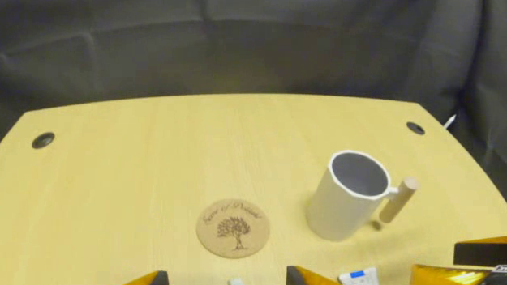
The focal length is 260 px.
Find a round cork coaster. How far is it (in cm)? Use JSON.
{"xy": [231, 220], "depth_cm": 34.1}
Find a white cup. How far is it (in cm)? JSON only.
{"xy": [336, 194], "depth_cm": 27.3}
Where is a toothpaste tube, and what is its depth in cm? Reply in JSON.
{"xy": [361, 279], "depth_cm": 26.6}
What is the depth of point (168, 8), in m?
0.54
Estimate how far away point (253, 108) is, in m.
0.57
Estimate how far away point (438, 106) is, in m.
0.73
